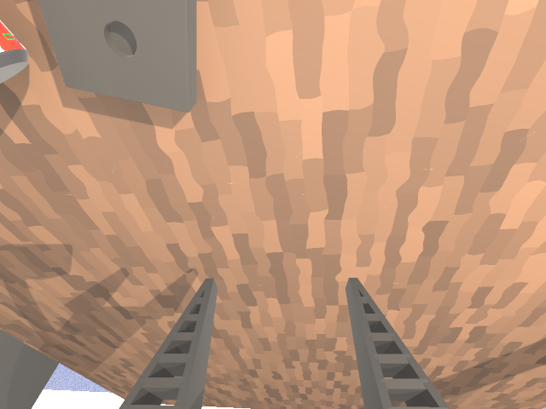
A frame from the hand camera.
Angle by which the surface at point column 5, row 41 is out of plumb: 15 degrees
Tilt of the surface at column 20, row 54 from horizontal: 74 degrees
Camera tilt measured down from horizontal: 49 degrees
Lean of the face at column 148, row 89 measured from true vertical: 90 degrees
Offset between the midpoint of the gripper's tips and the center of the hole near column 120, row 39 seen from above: 12 cm
